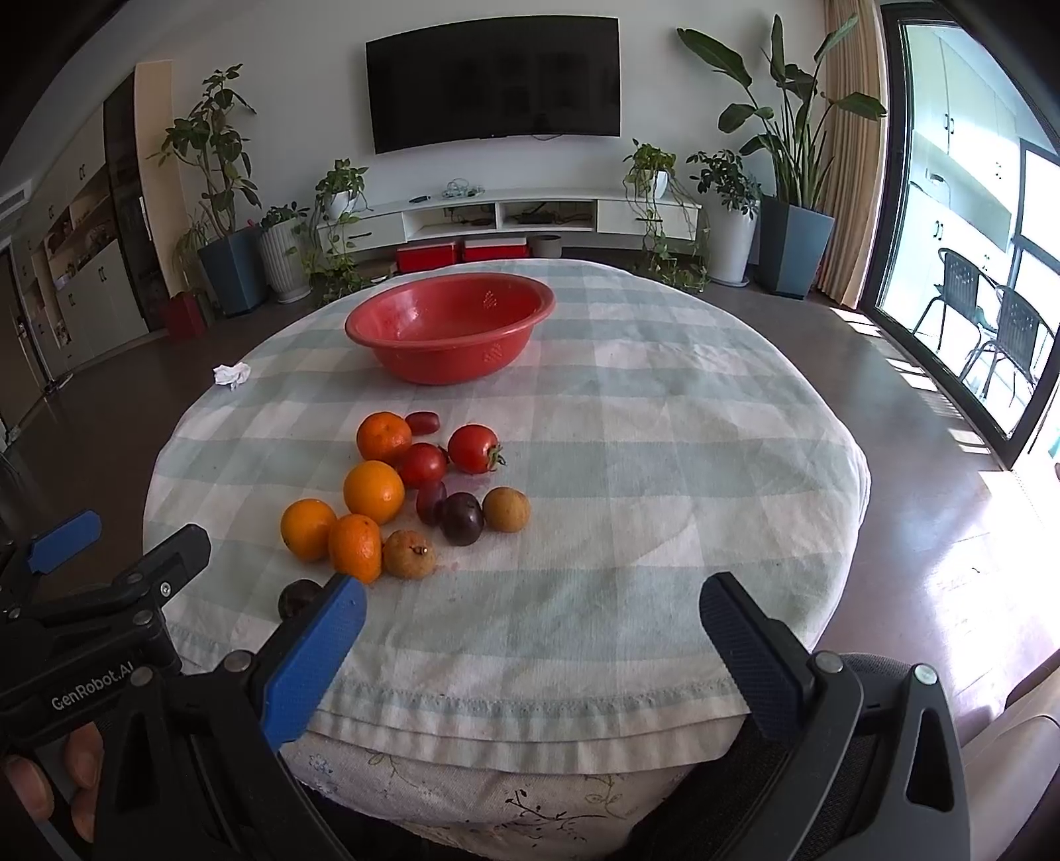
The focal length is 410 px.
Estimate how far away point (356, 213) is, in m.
1.804
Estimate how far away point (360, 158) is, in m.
1.716
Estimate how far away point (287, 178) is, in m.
1.696
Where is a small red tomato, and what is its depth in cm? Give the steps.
Location: (472, 446)
Edges: (465, 425), (481, 473)
Apparent size = sqrt((481 - 465)^2 + (473 - 425)^2) = 51 px
Actual size ≈ 3.3 cm
Depth = focal length * actual size / apparent size = 410 * 3.3 / 51 = 26.5 cm
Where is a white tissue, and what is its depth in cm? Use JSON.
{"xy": [226, 375], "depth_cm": 36.7}
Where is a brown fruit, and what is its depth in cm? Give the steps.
Location: (505, 509)
Edges: (483, 509), (530, 509)
Apparent size = 530 - 483 = 47 px
Actual size ≈ 2.7 cm
Depth = focal length * actual size / apparent size = 410 * 2.7 / 47 = 23.6 cm
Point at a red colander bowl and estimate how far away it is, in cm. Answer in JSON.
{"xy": [450, 309], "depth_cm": 43.0}
